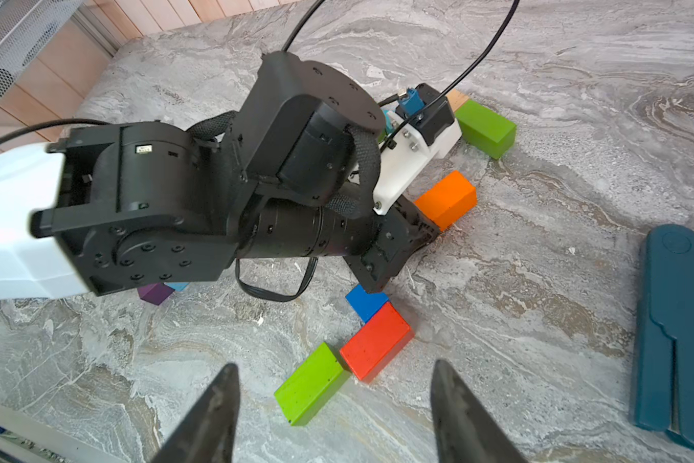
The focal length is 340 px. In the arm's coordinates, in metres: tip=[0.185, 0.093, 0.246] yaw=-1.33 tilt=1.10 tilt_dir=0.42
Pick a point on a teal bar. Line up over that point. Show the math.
Teal bar: pixel (672, 335)
Where the gripper would land: (436, 421)
Gap right in the image ≈ 0.170 m
Gap up in the image ≈ 0.045 m
Image right, in the arm's axes = (cos(yaw), sin(yaw)) = (cos(-1.33), sin(-1.33)) = (0.238, -0.971)
Image up, in the arm's axes = (-sin(yaw), cos(yaw)) = (0.971, 0.238)
Move = gap right * image right + gap up * image up = 0.170 * (0.238, -0.971) + 0.045 * (0.971, 0.238) = (0.084, -0.154) m
Goal = tip + move = (0.185, 0.093) + (0.084, -0.154) = (0.269, -0.061) m
Length of the move = sqrt(0.084^2 + (-0.154)^2) = 0.175 m
Already lined up (within 0.02 m)? 0.175 >= 0.02, so no
